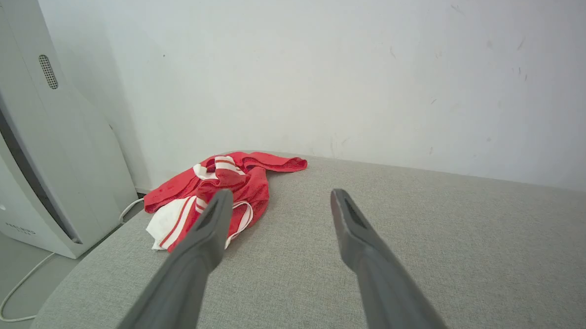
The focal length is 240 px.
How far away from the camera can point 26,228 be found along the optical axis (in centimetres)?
73.2

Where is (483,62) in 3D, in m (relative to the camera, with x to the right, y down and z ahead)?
(0.433, -0.233, 0.549)

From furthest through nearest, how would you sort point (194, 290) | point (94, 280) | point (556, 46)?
point (556, 46)
point (94, 280)
point (194, 290)

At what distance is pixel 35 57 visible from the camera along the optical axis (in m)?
0.60

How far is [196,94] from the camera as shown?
0.79 meters

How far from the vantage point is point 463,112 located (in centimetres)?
60.0

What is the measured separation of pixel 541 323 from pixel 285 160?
412mm

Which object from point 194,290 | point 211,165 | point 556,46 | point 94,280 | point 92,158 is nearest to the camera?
point 194,290

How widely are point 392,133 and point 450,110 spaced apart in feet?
0.48

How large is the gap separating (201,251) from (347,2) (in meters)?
0.66

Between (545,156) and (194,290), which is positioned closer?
(194,290)

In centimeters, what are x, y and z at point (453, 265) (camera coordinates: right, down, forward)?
(18.7, 11.8, 27.0)

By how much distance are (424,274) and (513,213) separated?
0.728 feet

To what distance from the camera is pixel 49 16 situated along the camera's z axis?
2.671ft

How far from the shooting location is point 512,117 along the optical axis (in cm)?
57.4

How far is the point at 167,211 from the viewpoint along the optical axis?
0.34 meters

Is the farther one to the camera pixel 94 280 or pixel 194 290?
pixel 94 280

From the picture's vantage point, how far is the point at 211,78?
2.460 ft

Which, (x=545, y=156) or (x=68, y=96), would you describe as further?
(x=68, y=96)

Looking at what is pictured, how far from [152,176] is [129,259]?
81.1 centimetres

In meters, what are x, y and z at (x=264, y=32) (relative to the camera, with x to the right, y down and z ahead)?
(-0.075, -0.348, 0.653)

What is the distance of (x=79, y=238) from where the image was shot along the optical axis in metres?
0.77

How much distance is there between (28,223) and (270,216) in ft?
2.88
